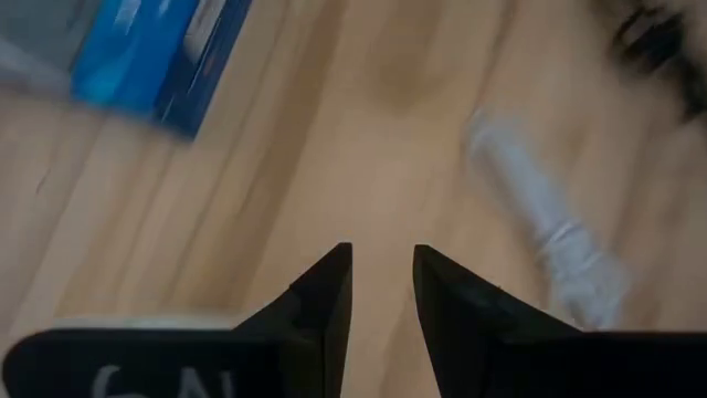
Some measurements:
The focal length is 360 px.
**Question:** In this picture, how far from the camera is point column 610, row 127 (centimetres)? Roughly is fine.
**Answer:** 29 centimetres.

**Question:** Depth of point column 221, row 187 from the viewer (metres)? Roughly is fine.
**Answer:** 0.25 metres.

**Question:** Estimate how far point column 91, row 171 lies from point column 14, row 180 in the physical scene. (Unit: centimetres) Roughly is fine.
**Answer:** 6 centimetres.

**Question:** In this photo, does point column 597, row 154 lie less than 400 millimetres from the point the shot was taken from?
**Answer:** Yes.

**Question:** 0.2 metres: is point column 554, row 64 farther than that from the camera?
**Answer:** Yes.

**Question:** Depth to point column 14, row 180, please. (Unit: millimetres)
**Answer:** 254 millimetres.

